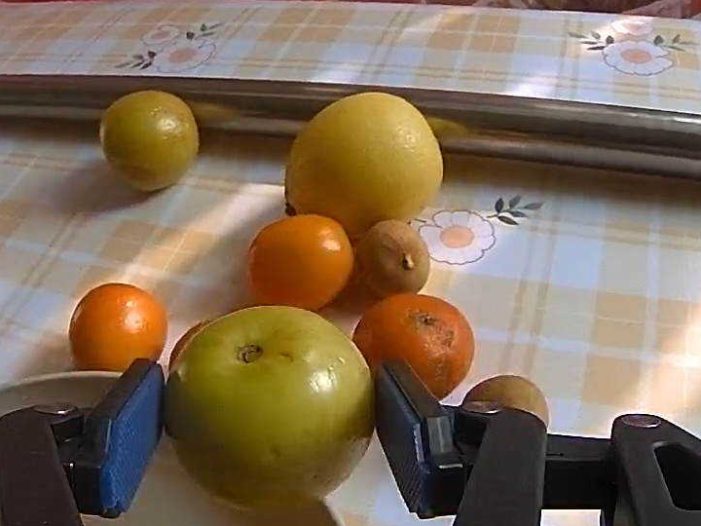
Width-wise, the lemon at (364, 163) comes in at 0.060 m.
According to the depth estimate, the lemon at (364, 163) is 0.263 m from the camera.
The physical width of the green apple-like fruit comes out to 0.039 m.
